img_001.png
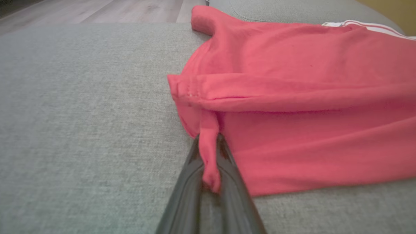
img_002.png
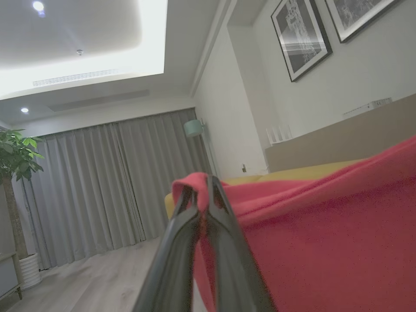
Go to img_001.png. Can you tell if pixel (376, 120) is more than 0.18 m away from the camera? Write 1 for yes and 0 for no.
0
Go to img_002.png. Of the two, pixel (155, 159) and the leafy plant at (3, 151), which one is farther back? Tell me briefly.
Pixel (155, 159) sits farther back.
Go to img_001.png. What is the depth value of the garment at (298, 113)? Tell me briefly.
The camera is 0.102 m from the garment at (298, 113).
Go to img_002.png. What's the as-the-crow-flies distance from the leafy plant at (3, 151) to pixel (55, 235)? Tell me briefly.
Approximately 1.498 m.
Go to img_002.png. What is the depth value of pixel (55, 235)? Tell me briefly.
Pixel (55, 235) sits about 3.063 m away.
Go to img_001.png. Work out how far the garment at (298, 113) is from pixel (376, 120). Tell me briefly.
About 0.051 m apart.
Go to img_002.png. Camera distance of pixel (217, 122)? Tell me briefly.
Close to 2.950 m.
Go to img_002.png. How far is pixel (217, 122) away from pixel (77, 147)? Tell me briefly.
Roughly 2.276 m.
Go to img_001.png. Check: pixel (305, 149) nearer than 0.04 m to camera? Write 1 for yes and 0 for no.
0
